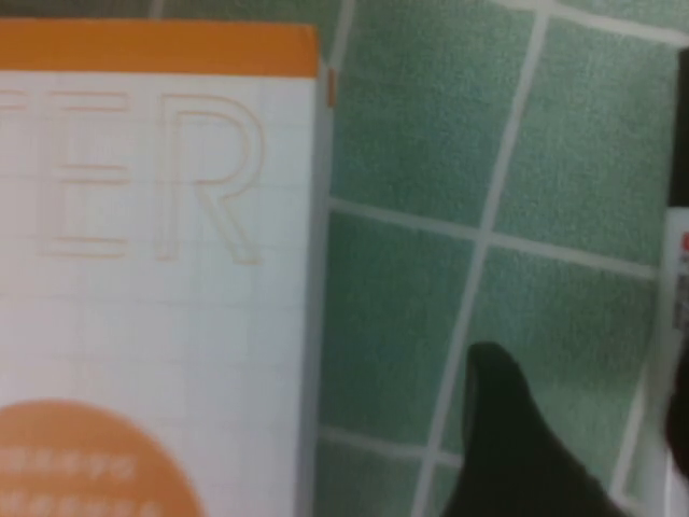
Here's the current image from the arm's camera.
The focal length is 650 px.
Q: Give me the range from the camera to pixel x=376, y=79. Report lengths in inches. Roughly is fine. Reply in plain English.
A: In this image, the depth of pixel x=376, y=79 is roughly 5 inches.
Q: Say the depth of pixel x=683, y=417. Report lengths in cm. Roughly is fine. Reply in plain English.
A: From where the picture was taken, pixel x=683, y=417 is about 11 centimetres away.
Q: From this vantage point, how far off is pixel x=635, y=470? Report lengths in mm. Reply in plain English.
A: Pixel x=635, y=470 is at a depth of 137 millimetres.
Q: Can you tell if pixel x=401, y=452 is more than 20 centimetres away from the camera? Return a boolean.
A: False
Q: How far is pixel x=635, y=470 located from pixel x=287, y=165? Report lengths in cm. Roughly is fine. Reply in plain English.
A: Going straight from pixel x=635, y=470 to pixel x=287, y=165 covers 10 centimetres.
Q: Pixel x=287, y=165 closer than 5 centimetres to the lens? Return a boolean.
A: False
